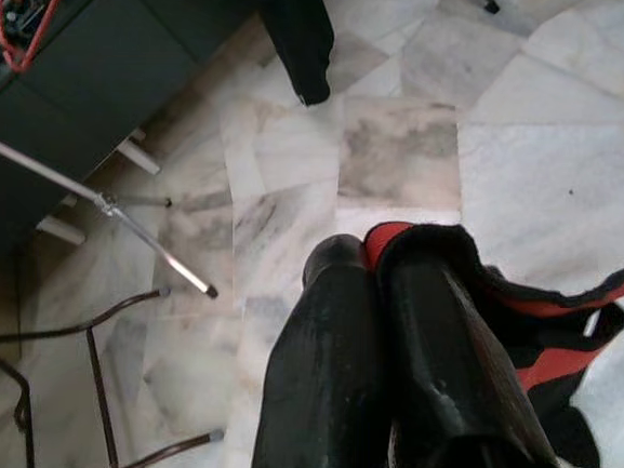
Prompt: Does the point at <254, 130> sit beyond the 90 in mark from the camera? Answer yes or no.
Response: no

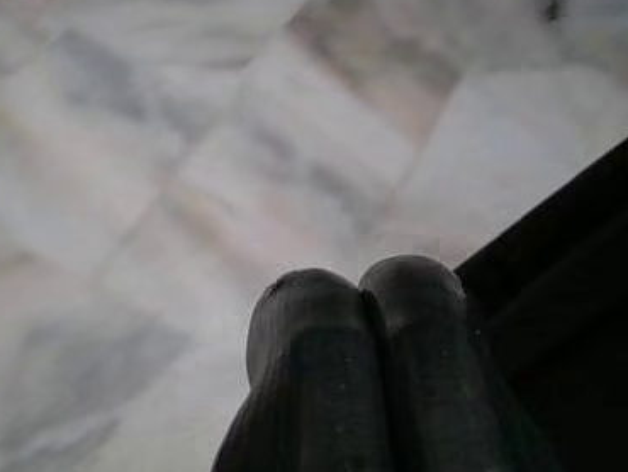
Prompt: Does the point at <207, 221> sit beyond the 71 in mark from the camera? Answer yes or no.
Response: no

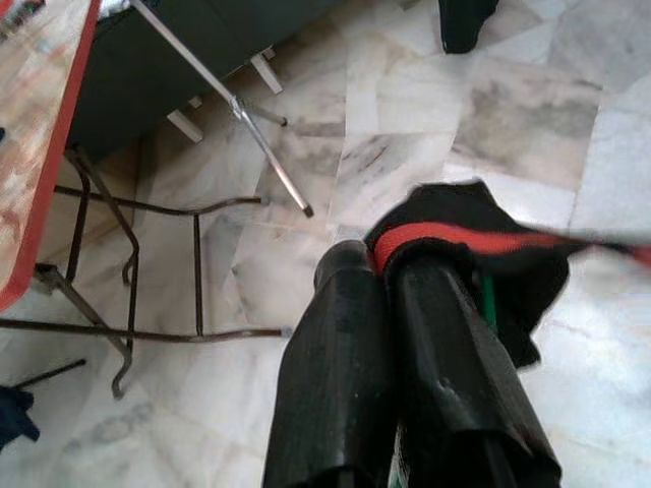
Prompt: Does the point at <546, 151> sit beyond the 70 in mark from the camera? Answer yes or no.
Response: no

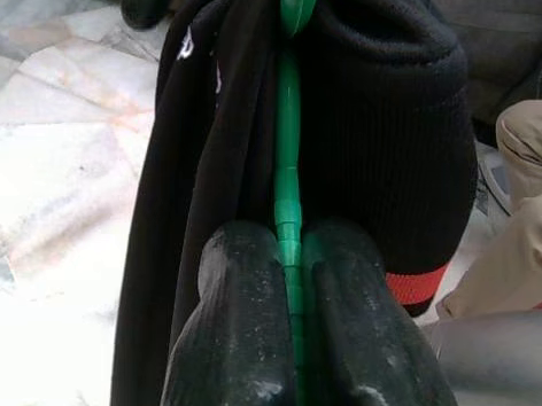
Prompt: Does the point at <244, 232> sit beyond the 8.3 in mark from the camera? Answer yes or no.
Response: no

